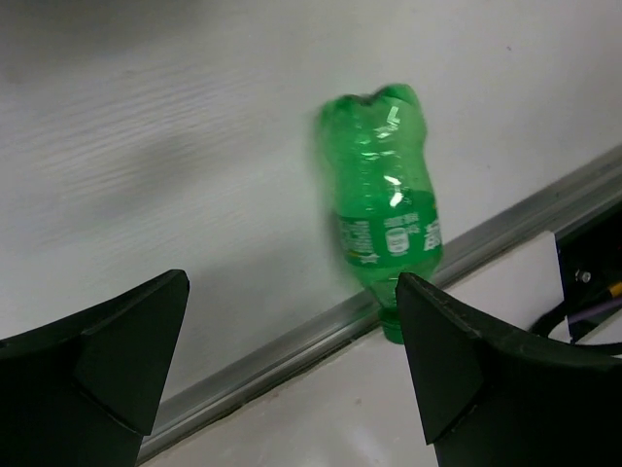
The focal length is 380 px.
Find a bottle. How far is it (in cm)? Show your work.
Pixel: (372, 135)
Edges: (339, 227), (435, 205)
Size in the image = sqrt((435 - 339)^2 + (227 - 205)^2) = 98 px
Physical size ≈ 5.7 cm
Distance from the camera = focal length * physical size / size in the image = 380 * 5.7 / 98 = 22.1 cm
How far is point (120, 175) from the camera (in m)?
0.210
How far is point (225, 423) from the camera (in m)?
0.254
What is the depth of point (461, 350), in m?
0.088
